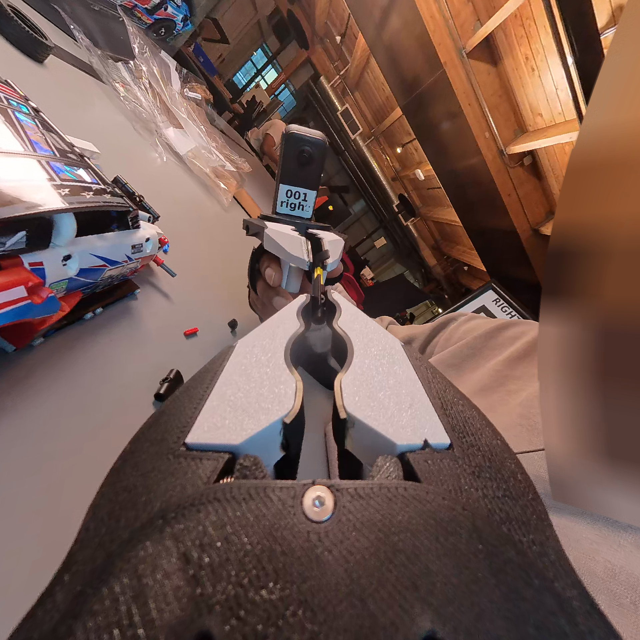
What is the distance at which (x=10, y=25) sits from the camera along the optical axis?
26.2 centimetres

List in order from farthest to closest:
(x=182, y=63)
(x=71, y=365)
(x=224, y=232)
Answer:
(x=182, y=63), (x=224, y=232), (x=71, y=365)

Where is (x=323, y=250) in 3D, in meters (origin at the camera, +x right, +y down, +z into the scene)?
(0.002, -0.043, 0.167)

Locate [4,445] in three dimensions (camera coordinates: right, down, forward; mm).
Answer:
(-123, 49, 105)

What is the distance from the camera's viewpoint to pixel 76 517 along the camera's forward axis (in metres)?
0.11

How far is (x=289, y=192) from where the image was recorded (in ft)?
0.92

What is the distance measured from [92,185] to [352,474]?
0.956ft

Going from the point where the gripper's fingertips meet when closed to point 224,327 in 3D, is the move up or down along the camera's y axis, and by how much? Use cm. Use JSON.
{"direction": "down", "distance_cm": 2.2}

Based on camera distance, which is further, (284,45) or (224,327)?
(284,45)

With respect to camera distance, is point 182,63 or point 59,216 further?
point 182,63

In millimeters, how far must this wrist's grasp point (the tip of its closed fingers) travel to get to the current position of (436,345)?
306

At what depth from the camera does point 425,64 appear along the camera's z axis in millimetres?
3186

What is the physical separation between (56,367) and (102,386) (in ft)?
0.07

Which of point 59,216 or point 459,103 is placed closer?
point 59,216

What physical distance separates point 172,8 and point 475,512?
0.76 metres

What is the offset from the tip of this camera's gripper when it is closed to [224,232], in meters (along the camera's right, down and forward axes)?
(-0.162, -0.134, 0.301)

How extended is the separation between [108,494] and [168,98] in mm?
583

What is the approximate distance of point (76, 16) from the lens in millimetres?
389

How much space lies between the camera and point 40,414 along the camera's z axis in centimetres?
11.9

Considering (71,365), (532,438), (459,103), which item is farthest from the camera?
(459,103)

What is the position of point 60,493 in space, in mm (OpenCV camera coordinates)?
(-106, 71, 109)

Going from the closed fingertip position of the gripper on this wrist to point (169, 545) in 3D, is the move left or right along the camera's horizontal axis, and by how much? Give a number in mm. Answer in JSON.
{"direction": "left", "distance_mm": 25}

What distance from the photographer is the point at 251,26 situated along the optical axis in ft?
13.72

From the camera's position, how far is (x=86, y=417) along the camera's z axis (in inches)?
5.21

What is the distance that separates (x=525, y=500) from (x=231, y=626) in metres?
0.06

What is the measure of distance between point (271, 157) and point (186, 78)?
2309 millimetres

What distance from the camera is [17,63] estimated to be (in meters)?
0.26
